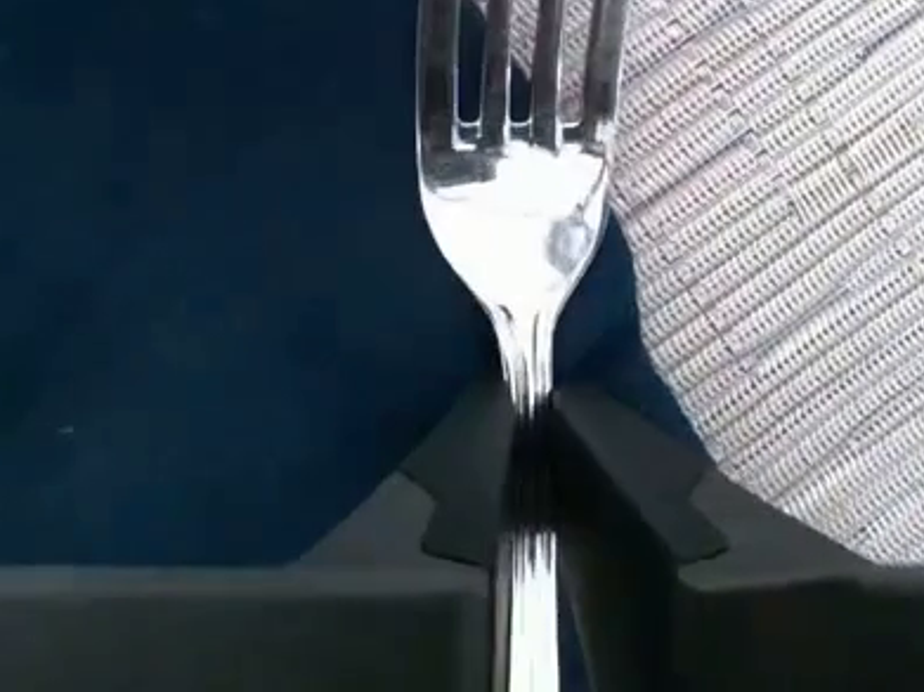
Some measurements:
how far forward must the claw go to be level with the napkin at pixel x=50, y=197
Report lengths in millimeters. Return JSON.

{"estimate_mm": 6}

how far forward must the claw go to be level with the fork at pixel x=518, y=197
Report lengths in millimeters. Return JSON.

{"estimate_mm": 10}

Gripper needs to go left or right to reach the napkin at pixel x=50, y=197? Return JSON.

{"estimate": "left"}

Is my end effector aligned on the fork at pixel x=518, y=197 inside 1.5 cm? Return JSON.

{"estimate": false}

